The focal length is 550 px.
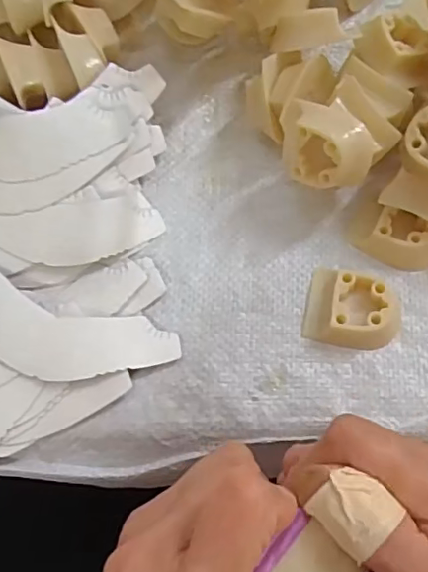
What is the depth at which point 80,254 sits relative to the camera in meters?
0.282

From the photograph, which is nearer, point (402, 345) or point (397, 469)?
point (397, 469)

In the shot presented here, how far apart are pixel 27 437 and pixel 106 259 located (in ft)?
0.305

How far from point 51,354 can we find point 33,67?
0.147 metres

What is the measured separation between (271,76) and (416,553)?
0.225m

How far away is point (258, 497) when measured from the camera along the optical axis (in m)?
0.156

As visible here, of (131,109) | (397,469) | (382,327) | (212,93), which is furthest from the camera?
(212,93)

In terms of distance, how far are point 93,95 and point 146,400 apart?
0.508ft

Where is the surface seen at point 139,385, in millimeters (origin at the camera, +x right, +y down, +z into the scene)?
(-36, 48, 273)

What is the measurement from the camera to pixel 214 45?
33.3cm

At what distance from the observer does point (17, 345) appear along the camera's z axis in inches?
10.64

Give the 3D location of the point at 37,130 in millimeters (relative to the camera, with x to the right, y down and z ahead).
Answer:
(-85, -75, 273)

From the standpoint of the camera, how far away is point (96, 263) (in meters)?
0.288

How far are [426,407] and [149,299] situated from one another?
0.147m

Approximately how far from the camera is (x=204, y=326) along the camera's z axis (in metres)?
0.280

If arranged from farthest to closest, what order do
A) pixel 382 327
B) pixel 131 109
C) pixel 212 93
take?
pixel 212 93 → pixel 131 109 → pixel 382 327

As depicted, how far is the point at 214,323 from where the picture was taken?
28.1 centimetres

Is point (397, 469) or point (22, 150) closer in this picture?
point (397, 469)

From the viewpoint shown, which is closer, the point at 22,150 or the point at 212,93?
the point at 22,150

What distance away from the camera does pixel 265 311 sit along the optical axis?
283 millimetres

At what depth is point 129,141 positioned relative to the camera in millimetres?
288

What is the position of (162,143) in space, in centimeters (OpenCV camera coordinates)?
(-2.8, -7.7, 30.1)

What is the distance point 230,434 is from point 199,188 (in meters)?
0.133
